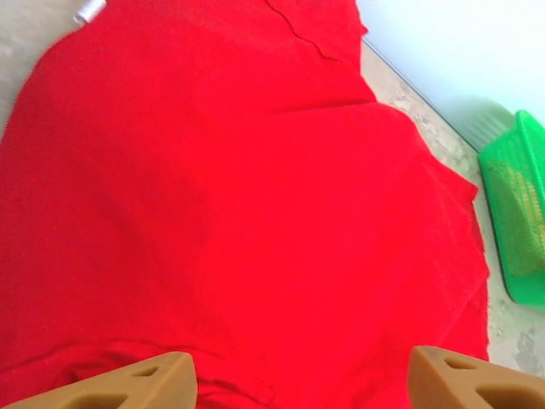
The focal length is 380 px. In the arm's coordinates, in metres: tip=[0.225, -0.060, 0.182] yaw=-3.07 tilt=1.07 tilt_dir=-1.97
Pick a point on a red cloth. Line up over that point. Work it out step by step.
Red cloth: at (210, 192)
Going straight down, the gripper lands at: (107, 385)
Error right in the image ≈ 0.044 m
Error up in the image ≈ 0.139 m
Image right, in the arm's axes = (cos(yaw), sin(yaw)) = (cos(-3.07), sin(-3.07)) = (-0.997, -0.072)
Image up, in the arm's axes = (-sin(yaw), cos(yaw)) = (0.072, -0.997)
Move = error right × image right + error up × image up = 0.044 × (-0.997, -0.072) + 0.139 × (0.072, -0.997) = (-0.034, -0.142) m
New position = tip + move = (0.225, -0.060) + (-0.034, -0.142) = (0.191, -0.202) m
Distance to move = √((-0.034)² + (-0.142)²) = 0.146 m
Already lined up (within 0.02 m)? 0.146 ≥ 0.02, so no
